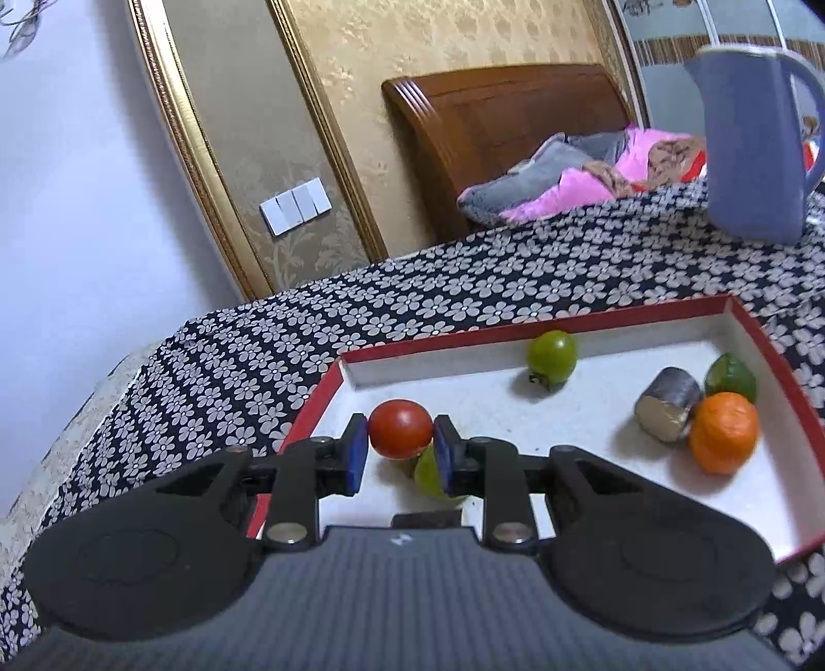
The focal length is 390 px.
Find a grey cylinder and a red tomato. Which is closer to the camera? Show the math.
Grey cylinder: at (668, 403), depth ≈ 16.2 cm
Red tomato: at (401, 426), depth ≈ 13.4 cm
Compare the depths: 13.4 < 16.2
Closer: red tomato
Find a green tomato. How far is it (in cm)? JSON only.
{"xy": [552, 356], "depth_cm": 23.5}
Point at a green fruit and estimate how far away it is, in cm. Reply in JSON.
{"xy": [426, 473], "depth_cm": 19.3}
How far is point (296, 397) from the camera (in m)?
0.347
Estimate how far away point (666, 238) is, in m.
0.368
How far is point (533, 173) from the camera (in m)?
1.122
